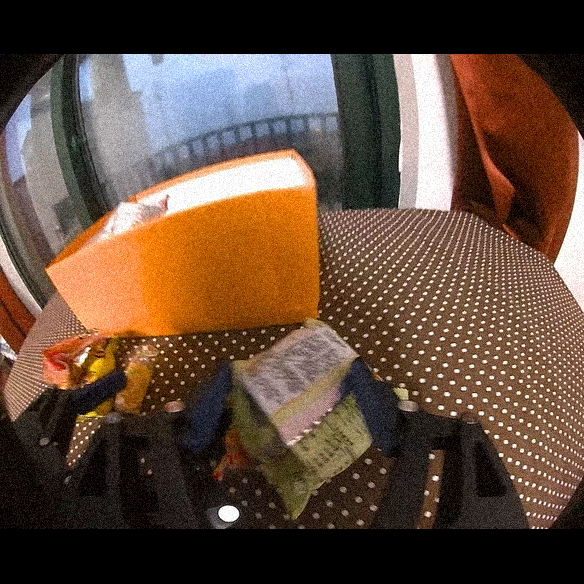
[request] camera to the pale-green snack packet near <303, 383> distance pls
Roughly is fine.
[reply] 11 cm from the camera.
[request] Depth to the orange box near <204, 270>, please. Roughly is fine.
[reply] Somewhere near 15 cm.
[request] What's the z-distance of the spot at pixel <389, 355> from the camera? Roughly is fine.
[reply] I'd estimate 17 cm.
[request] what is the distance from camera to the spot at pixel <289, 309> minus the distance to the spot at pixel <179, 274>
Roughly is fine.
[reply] Just about 3 cm.
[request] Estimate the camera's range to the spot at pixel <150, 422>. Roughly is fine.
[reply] Roughly 7 cm.
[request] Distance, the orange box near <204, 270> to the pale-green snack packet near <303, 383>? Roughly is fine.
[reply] Approximately 10 cm.
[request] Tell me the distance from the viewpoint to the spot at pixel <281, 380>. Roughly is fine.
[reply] The spot at pixel <281, 380> sits about 11 cm away.
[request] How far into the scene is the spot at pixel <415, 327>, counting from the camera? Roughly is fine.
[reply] Roughly 18 cm from the viewpoint.
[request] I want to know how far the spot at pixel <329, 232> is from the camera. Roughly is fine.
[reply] Estimated at 32 cm.
